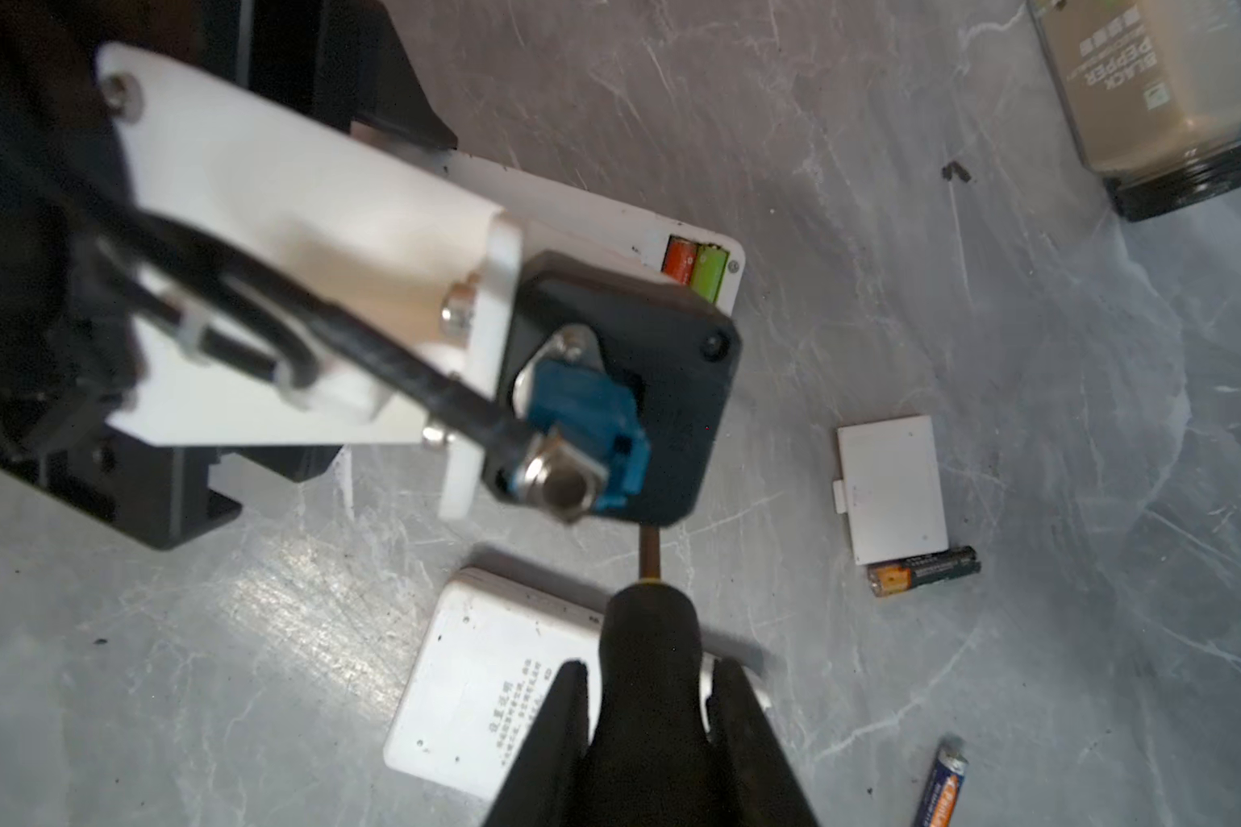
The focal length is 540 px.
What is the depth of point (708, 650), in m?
0.206
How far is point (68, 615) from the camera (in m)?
0.179
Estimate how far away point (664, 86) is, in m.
0.211
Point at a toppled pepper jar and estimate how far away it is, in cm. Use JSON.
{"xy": [1153, 55], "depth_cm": 19.5}
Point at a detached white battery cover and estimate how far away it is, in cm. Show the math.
Pixel: (889, 488)
Edge pixels: (835, 498), (939, 483)
Size in pixels = √((939 − 835)² + (498 − 483)²) = 105 px
True size ≈ 4.2 cm
Depth = focal length × true size ÷ size in pixels = 540 × 4.2 ÷ 105 = 21.6 cm
